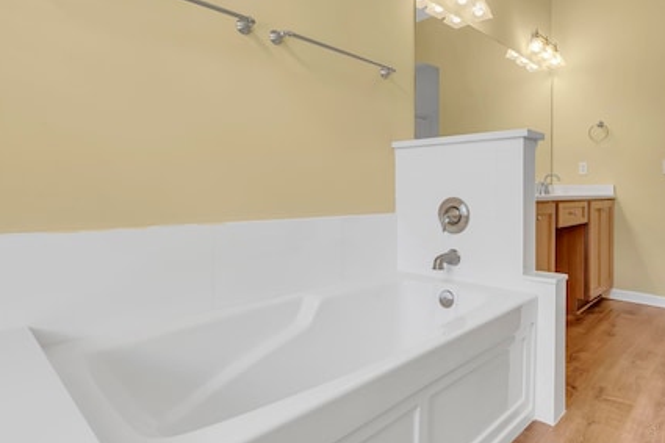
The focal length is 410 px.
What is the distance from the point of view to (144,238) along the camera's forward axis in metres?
1.33

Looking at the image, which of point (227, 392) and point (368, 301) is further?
point (368, 301)

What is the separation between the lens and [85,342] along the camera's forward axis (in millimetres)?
1203

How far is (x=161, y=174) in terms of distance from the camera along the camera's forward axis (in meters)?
1.36

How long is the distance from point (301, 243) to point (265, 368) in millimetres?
482

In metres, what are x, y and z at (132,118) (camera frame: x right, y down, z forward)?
(-0.57, -0.31, 1.30)

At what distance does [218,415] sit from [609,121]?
341cm

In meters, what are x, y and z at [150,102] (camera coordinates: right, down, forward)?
(-0.53, -0.36, 1.33)

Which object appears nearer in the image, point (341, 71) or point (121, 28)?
point (121, 28)

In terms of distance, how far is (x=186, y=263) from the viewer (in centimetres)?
140

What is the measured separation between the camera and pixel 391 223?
2006mm

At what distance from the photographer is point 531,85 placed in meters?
3.16

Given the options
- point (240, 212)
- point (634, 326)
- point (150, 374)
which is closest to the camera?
point (150, 374)

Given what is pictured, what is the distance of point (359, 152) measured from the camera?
1.87 m

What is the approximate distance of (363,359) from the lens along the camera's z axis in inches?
65.2

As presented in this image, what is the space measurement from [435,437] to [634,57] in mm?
3322

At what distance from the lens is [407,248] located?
6.57 feet

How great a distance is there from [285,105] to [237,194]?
394 millimetres

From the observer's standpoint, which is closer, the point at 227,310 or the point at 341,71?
the point at 227,310

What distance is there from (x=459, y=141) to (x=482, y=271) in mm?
580

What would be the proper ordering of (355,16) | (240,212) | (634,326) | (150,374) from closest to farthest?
1. (150,374)
2. (240,212)
3. (355,16)
4. (634,326)

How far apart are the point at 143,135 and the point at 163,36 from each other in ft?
1.03

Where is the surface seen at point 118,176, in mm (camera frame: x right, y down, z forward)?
(-600, -135, 1293)
